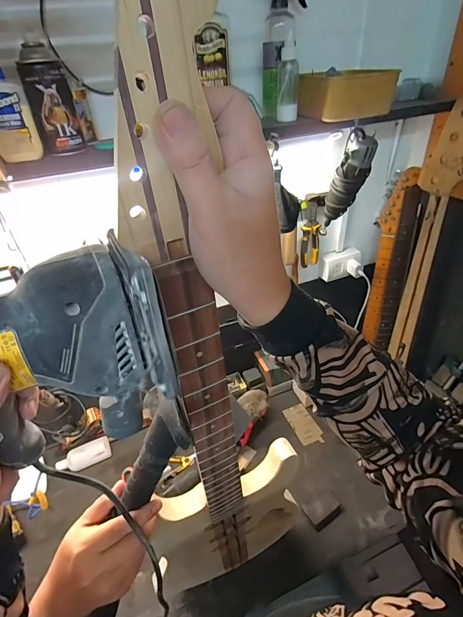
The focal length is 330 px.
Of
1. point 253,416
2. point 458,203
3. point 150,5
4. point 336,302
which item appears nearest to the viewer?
point 150,5

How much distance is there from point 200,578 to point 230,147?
2.818ft

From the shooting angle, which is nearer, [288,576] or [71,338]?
[71,338]

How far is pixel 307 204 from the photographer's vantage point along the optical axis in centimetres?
86.8

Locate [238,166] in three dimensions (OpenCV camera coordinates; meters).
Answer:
(0.004, -0.090, 0.209)

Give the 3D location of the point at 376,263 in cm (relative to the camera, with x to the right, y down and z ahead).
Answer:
(46.0, -14.2, 103.8)

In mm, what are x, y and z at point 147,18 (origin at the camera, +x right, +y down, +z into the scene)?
(-43, -149, 167)

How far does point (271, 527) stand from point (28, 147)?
85.1 cm

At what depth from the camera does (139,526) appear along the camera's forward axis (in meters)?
0.343

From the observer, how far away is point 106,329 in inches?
8.26

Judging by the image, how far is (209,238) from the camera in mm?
210

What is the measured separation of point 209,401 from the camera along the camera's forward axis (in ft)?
1.091

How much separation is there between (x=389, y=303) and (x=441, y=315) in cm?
14.9

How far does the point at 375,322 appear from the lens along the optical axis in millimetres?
1090

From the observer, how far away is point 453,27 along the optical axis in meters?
0.727

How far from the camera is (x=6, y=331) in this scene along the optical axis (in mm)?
205

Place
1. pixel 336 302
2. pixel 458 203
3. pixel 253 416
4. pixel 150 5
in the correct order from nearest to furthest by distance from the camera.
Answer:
pixel 150 5
pixel 458 203
pixel 253 416
pixel 336 302

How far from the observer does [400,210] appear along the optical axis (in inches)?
37.29

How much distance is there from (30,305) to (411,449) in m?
0.343

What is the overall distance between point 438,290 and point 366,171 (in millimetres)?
454

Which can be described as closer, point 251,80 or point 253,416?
point 251,80

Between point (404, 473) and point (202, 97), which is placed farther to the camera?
point (404, 473)

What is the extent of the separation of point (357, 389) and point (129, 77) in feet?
0.940
